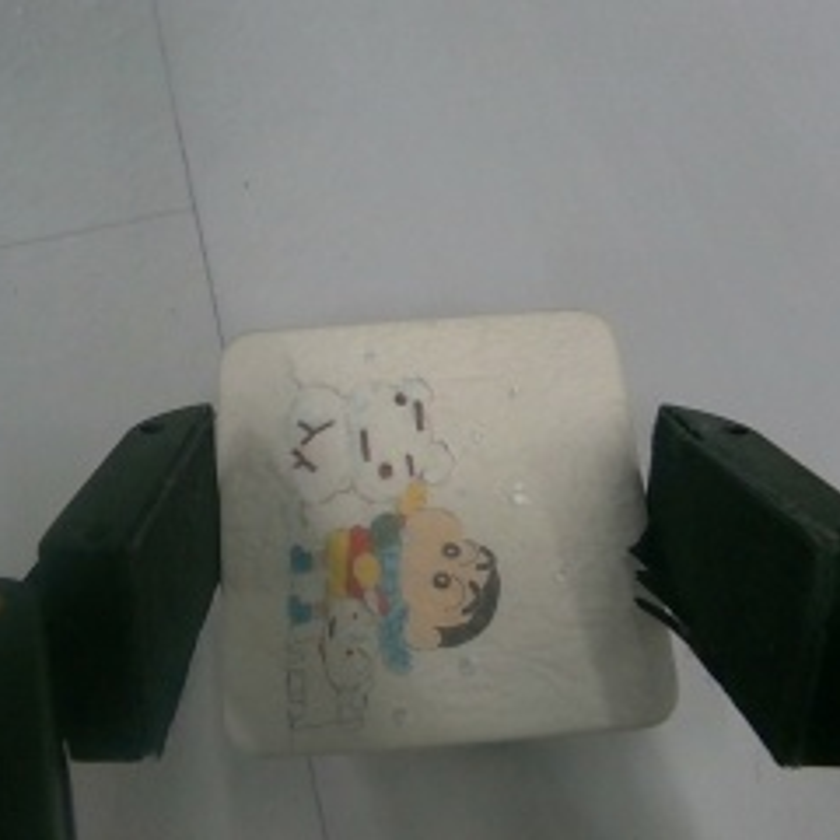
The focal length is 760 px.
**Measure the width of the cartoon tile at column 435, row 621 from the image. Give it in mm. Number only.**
48

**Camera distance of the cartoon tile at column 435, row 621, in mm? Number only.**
82

